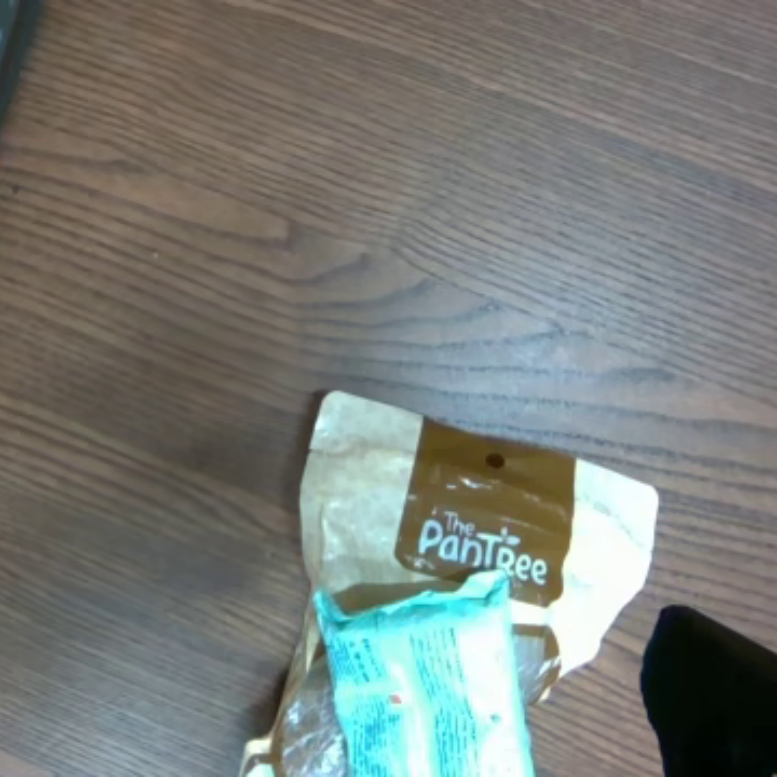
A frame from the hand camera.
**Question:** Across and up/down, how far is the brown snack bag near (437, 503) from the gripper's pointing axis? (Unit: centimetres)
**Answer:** right 5.7; down 9.5

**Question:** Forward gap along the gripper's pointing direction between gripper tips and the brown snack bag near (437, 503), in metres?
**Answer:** 0.166

